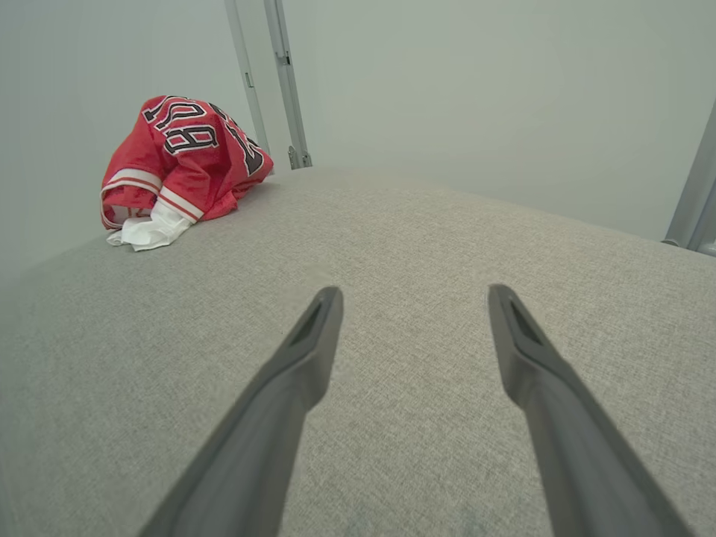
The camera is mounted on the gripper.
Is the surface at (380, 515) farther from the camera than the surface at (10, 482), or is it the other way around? surface at (10, 482)
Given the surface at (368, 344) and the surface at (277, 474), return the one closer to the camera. surface at (277, 474)
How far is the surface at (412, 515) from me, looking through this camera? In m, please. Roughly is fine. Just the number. 0.16
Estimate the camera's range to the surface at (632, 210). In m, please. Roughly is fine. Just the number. 0.57
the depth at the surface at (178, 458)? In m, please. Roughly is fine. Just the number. 0.21
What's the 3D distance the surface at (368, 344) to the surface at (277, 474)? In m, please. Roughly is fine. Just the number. 0.18
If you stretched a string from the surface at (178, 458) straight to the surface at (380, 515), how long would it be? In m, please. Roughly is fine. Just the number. 0.12
